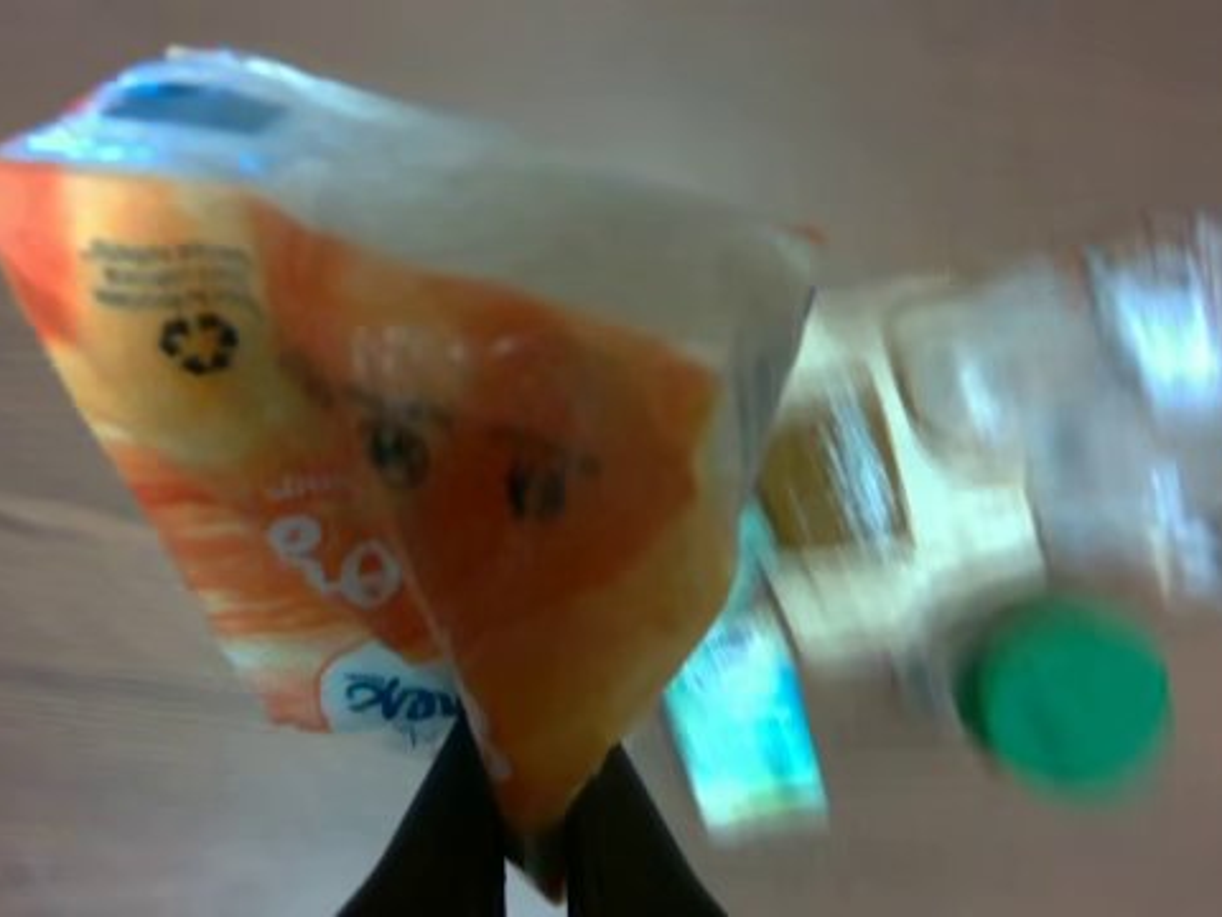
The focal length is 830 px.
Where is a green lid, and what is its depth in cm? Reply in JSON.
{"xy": [1060, 686], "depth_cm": 28.6}
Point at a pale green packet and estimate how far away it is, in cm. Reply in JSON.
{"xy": [737, 717], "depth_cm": 34.1}
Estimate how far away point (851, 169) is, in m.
0.366
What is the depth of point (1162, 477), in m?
0.329
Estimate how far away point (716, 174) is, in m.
0.364
